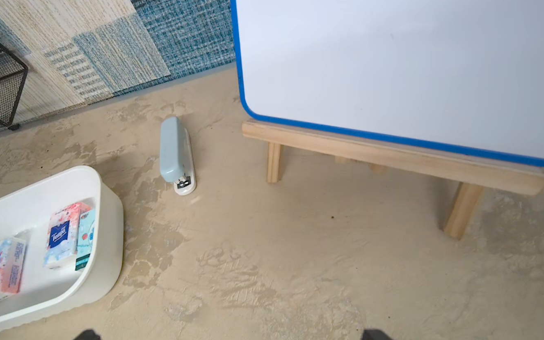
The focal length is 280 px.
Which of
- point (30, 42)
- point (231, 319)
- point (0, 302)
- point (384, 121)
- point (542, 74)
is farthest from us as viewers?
point (30, 42)

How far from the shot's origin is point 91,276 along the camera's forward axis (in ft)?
0.878

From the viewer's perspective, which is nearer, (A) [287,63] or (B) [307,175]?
(A) [287,63]

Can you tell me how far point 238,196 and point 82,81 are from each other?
404 millimetres

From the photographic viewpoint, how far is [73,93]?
0.509m

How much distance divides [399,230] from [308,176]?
10.7cm

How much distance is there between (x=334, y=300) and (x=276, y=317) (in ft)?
0.192

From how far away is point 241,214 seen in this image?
331 millimetres

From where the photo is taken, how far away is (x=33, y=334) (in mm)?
300

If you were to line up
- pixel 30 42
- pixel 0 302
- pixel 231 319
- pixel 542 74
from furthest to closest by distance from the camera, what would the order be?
pixel 30 42
pixel 0 302
pixel 231 319
pixel 542 74

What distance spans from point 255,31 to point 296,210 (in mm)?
176

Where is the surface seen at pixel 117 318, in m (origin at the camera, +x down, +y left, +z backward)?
(0.164, 0.183, -0.293)

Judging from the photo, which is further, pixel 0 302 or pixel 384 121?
pixel 0 302

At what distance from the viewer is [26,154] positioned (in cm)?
47.9

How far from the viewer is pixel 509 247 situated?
271mm

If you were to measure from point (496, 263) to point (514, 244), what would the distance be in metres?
0.023

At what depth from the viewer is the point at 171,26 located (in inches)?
17.42

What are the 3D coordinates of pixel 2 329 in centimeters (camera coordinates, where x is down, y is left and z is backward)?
(18.6, 33.8, -28.8)

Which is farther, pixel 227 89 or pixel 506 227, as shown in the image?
pixel 227 89

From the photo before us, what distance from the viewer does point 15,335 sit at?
30.2 cm

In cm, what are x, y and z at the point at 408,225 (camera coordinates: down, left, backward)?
(5.2, -13.1, -29.3)

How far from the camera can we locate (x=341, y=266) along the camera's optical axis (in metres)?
0.284

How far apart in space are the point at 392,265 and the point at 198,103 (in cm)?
33.8
